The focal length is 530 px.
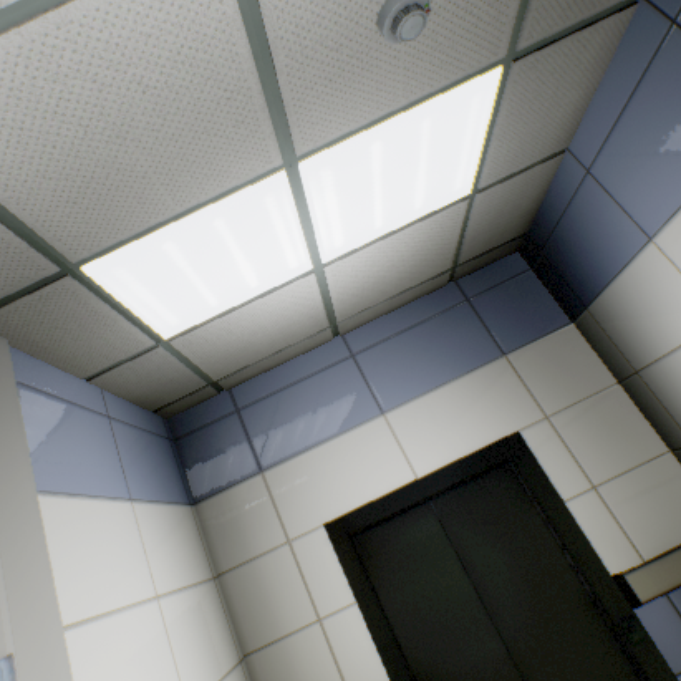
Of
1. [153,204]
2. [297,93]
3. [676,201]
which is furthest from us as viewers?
[676,201]

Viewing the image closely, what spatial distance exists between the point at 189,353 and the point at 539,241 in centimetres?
262

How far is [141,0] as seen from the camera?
1.22 metres

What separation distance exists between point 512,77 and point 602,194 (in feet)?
3.71

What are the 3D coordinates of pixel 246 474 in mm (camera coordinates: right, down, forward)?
(-726, 976, 4019)

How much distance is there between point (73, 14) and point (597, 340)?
382 centimetres

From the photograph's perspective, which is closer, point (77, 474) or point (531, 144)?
point (77, 474)

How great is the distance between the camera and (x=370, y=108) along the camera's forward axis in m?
2.02

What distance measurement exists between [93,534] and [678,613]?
11.2 feet

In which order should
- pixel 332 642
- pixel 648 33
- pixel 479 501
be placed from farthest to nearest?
pixel 479 501
pixel 332 642
pixel 648 33

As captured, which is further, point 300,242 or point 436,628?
point 436,628

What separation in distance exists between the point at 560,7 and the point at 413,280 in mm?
2100

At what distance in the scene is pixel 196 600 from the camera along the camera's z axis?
3270 mm

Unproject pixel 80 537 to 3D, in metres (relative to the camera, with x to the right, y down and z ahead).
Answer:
(-1.13, 0.84, 2.27)

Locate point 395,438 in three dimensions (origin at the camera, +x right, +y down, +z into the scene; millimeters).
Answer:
(365, 682, 4034)

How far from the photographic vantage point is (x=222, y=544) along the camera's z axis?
3.89 metres

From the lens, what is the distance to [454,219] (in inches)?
131

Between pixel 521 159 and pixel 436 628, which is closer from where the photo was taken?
pixel 521 159

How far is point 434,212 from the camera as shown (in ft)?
10.3

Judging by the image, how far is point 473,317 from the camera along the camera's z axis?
14.0 ft

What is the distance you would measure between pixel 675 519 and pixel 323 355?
2.46m

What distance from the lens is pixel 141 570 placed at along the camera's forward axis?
2.72 m

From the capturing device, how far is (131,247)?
2.08 meters
